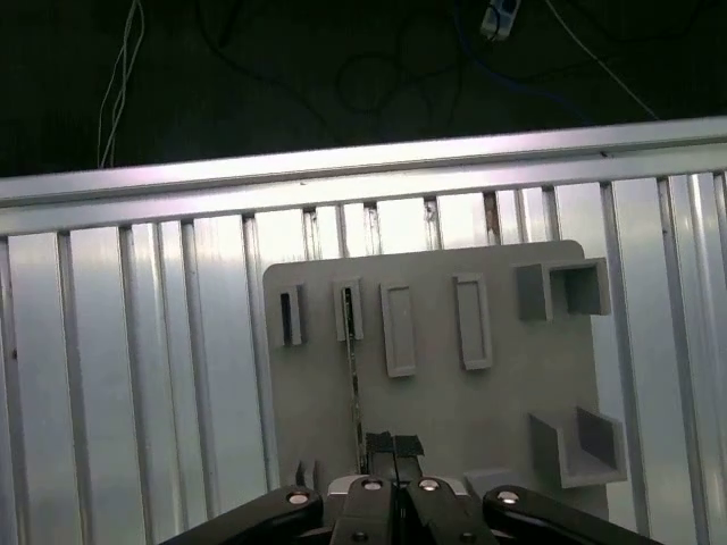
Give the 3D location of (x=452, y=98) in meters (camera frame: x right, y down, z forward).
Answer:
(0.231, -0.460, 1.138)

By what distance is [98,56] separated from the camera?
3.683 ft

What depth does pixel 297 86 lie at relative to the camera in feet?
3.69

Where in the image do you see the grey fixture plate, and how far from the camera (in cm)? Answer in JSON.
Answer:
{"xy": [454, 420], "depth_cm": 28.4}

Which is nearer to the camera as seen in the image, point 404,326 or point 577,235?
point 404,326

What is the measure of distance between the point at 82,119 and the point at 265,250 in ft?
3.64

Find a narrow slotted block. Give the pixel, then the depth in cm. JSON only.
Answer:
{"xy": [349, 304], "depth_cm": 26.6}

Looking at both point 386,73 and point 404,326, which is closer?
point 404,326

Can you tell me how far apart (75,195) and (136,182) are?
42mm

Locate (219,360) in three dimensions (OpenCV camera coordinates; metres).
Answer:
(-0.091, 0.052, 0.289)

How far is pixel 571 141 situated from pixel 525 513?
264 millimetres

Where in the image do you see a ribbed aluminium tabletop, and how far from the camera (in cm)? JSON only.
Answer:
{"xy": [138, 341], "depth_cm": 28.9}

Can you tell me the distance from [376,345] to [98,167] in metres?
1.11

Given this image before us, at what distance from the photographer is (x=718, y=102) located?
1169 millimetres

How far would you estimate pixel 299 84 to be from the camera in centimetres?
112.4

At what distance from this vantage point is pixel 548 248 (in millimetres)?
291

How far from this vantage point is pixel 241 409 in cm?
28.8

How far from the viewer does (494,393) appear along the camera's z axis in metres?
0.29

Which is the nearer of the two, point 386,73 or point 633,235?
point 633,235

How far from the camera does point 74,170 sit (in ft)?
3.66
